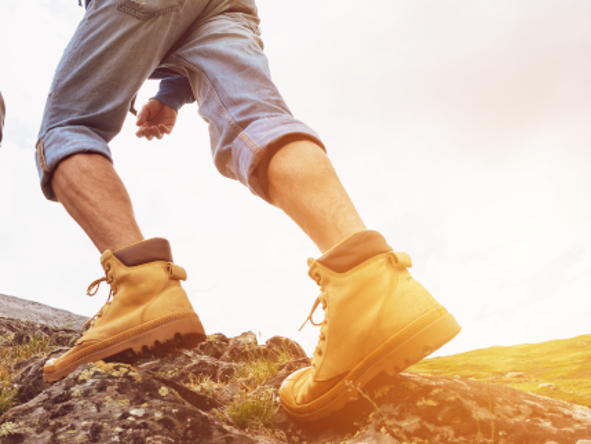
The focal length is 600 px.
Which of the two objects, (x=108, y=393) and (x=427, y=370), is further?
(x=427, y=370)

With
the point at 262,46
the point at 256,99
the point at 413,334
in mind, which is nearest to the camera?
the point at 413,334

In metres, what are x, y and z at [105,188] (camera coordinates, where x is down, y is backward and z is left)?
(-0.15, -2.55, 0.84)

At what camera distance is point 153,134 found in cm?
379

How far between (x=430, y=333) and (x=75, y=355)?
1.48 meters

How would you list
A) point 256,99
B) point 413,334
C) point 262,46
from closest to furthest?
point 413,334, point 256,99, point 262,46

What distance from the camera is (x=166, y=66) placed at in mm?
3008

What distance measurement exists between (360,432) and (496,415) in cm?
47

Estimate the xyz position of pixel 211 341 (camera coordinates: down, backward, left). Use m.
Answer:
(0.82, -4.25, 0.61)

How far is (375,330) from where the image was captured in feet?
7.08

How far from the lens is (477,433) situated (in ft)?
6.98

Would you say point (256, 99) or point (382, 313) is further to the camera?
point (256, 99)

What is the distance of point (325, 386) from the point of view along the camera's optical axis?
7.43ft

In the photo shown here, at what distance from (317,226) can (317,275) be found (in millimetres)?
193

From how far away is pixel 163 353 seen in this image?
8.50ft

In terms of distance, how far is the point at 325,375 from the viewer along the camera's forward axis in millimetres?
2238

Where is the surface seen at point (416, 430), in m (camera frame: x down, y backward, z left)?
(0.70, -2.19, -0.40)

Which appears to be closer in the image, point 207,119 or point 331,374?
point 331,374

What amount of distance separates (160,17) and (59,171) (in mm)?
849

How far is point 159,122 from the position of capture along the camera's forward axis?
3.74 meters

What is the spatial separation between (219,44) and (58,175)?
0.97 metres

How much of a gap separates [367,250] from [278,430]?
843 millimetres

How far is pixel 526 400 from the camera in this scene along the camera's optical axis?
2.36 metres
